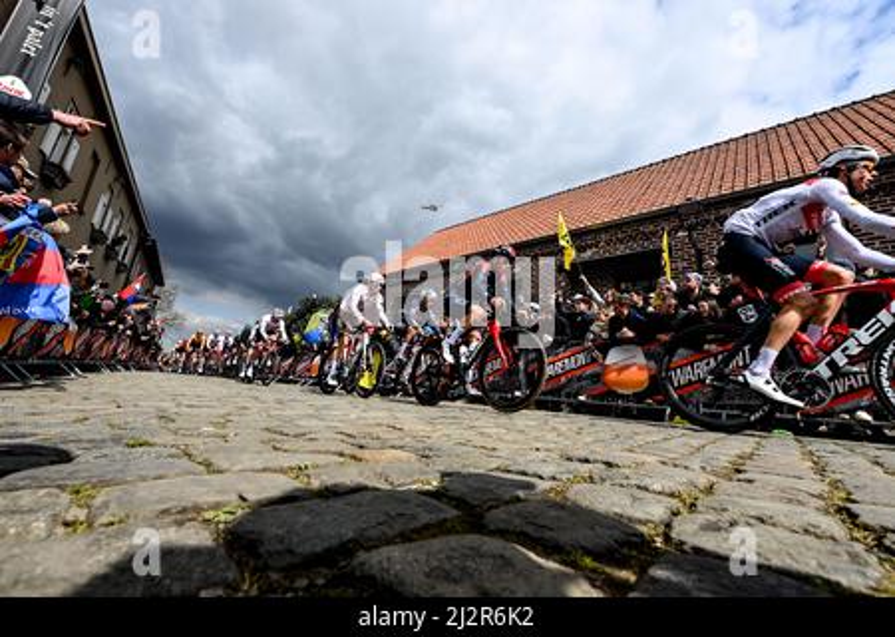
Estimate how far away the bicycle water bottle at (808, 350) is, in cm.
419.9
